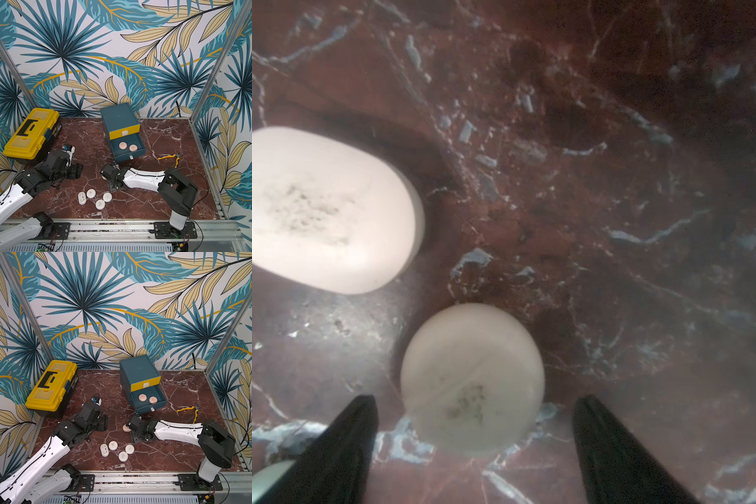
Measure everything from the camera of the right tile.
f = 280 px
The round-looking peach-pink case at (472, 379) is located 0.5 in from the end effector's fingertips.
